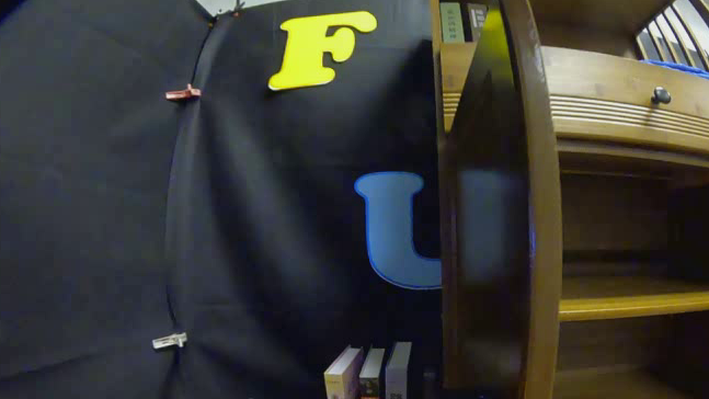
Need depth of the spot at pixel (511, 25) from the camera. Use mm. 113
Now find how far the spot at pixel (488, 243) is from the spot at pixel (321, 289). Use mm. 744
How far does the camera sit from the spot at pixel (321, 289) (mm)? 850
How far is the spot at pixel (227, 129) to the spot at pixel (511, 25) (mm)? 926
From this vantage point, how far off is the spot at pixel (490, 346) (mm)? 141
